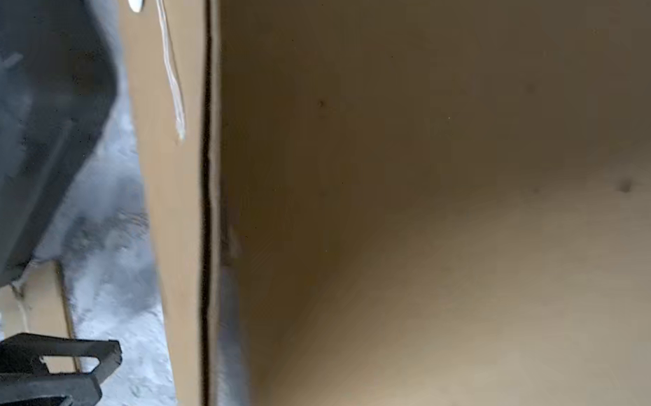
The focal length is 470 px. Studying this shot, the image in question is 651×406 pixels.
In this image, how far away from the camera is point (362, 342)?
0.226 metres

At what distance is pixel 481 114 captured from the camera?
0.189 m

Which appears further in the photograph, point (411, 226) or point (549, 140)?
point (411, 226)

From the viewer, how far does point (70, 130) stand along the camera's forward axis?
0.313 metres

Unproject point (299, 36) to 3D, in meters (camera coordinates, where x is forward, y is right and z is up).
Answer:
(0.230, -0.015, 0.073)

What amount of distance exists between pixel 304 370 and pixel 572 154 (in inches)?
5.87

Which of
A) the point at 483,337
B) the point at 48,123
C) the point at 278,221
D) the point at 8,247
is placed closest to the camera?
the point at 483,337

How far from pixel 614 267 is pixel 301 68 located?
0.141 m

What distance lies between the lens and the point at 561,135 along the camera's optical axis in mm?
176

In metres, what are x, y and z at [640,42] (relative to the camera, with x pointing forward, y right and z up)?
(0.163, 0.085, 0.042)

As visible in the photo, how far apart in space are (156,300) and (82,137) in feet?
0.427

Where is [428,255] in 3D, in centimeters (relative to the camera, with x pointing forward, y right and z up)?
(20.4, 3.8, -2.0)

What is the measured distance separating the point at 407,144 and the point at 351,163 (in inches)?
1.05

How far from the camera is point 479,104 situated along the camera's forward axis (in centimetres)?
18.9

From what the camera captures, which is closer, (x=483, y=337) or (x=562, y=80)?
(x=562, y=80)

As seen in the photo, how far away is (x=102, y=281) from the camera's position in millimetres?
379

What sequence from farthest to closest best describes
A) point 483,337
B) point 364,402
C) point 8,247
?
point 8,247 > point 364,402 > point 483,337

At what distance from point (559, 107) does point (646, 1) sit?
1.23 inches

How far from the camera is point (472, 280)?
0.642 feet

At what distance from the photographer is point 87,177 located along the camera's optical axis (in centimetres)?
37.7

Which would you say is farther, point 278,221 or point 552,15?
point 278,221

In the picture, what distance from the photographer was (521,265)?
18.6cm

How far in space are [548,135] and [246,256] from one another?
0.503 feet
